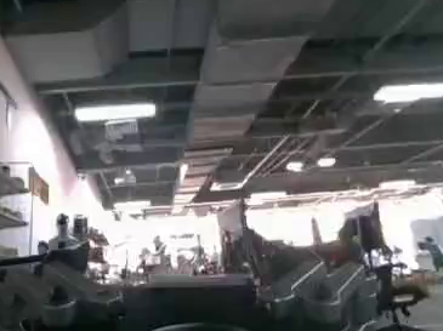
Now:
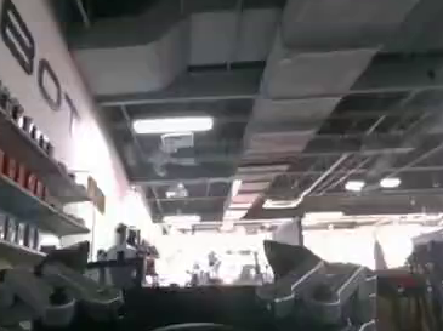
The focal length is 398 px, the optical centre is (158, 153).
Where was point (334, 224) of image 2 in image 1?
[278, 203]
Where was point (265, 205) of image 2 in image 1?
[212, 188]
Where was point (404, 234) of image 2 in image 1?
[340, 210]
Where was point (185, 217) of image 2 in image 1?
[135, 203]
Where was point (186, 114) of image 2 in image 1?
[129, 101]
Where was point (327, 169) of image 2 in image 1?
[269, 151]
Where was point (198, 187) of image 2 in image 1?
[146, 172]
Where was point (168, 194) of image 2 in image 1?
[116, 181]
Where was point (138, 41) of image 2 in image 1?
[74, 28]
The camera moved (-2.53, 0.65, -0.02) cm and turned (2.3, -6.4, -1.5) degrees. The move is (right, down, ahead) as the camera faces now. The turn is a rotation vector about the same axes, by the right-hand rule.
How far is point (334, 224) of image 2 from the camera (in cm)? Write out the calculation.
Same point in image 1: (278, 203)
Lens distortion: small
Corrected for the turn = (278, 203) rotated by (-2.3, 6.4, 1.5) degrees = (328, 226)
Shift in x = 328 - 334 = -6 px, too small to triangulate
Estimated depth ≈ 102.3 cm
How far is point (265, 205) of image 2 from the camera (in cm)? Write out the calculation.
Same point in image 1: (212, 188)
Lens distortion: small
Corrected for the turn = (212, 188) rotated by (-2.3, 6.4, 1.5) degrees = (257, 207)
Shift in x = 257 - 265 = -8 px, too small to triangulate
Estimated depth ≈ 104.6 cm
